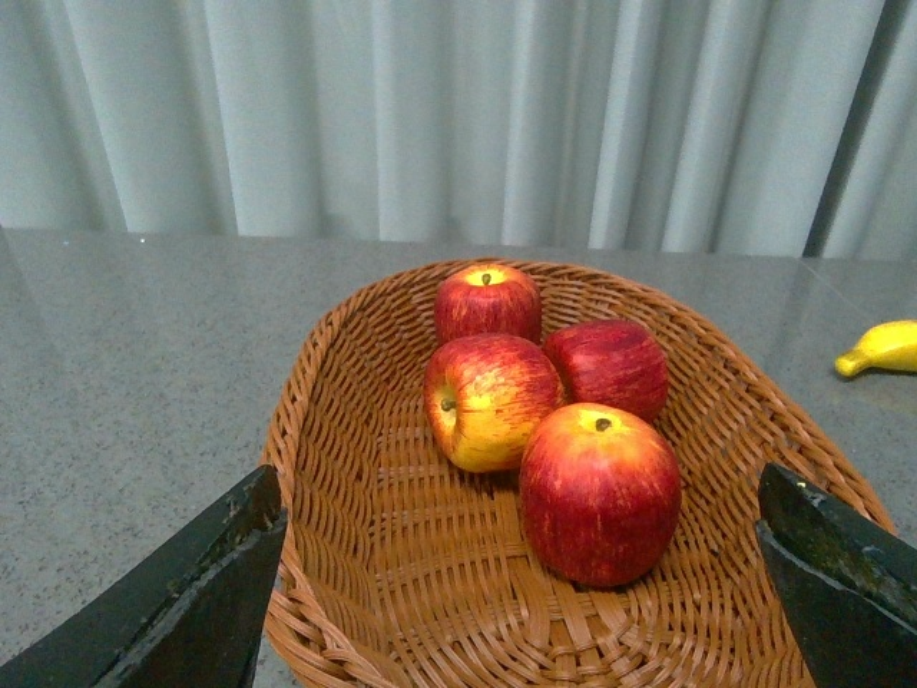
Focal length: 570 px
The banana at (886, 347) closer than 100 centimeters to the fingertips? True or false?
True.

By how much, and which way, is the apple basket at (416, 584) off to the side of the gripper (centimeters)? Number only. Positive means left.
+2.7

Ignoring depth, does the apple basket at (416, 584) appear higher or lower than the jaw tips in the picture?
Lower.

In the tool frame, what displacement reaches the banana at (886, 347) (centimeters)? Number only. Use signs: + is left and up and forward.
[-30.5, -13.5, +28.3]

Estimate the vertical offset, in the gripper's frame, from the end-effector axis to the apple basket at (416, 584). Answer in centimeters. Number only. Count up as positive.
-13.8

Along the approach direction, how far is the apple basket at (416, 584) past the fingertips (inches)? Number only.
3.3

